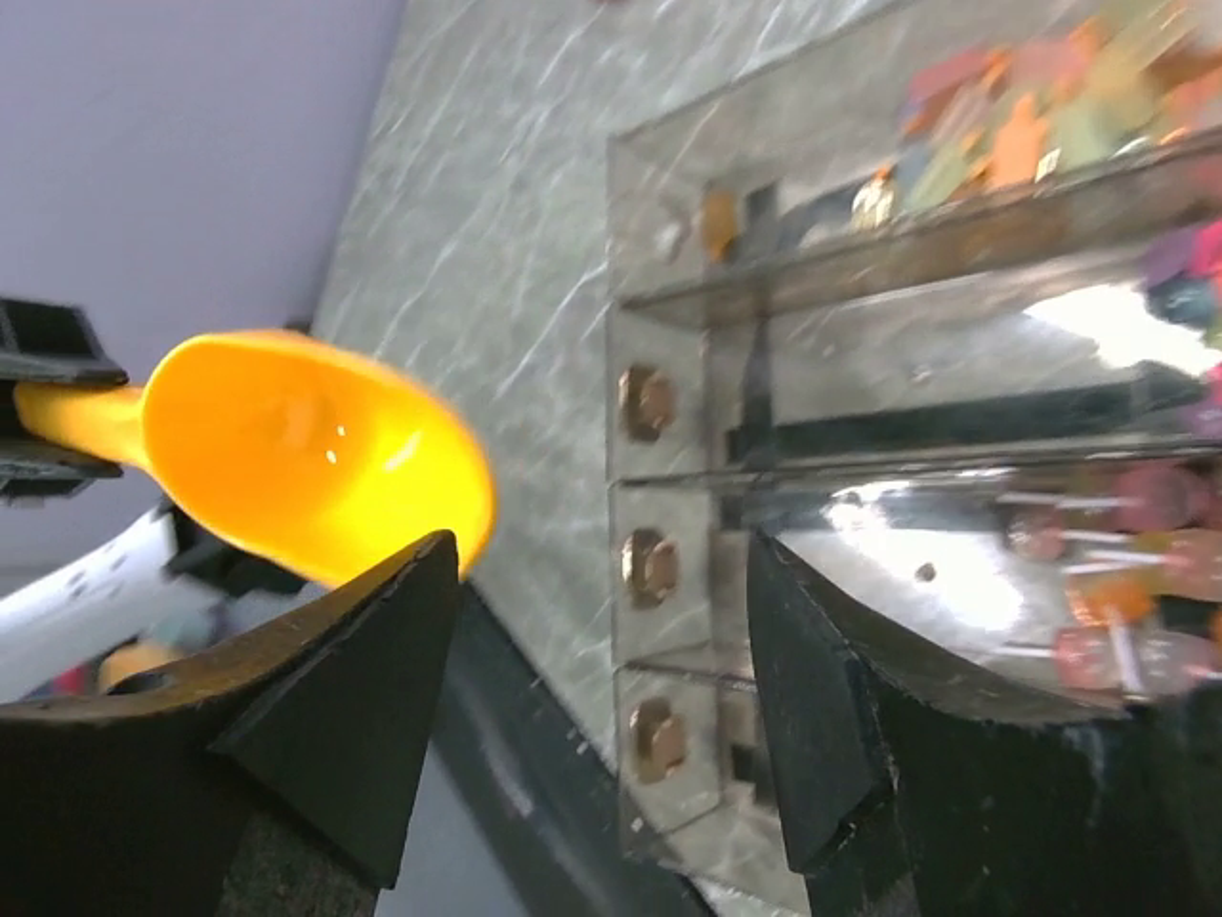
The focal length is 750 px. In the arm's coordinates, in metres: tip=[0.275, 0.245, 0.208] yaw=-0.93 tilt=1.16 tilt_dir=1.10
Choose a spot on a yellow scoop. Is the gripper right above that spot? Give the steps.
Yellow scoop: at (287, 440)
Going straight down, the gripper lands at: (983, 538)
Offset right in the image ≈ -0.105 m
Offset up in the image ≈ 0.028 m
Image right, in the arm's axes = (cos(yaw), sin(yaw)) = (cos(-0.93), sin(-0.93)) = (0.598, -0.802)
Image up, in the arm's axes = (-sin(yaw), cos(yaw)) = (0.802, 0.598)
Move = offset right × image right + offset up × image up = -0.105 × (0.598, -0.802) + 0.028 × (0.802, 0.598) = (-0.040, 0.101) m
New position = tip + move = (0.275, 0.245) + (-0.040, 0.101) = (0.235, 0.346) m
Distance to move = √((-0.040)² + 0.101²) = 0.109 m
Lined up (within 0.02 m)? 0.109 ≥ 0.02, so no
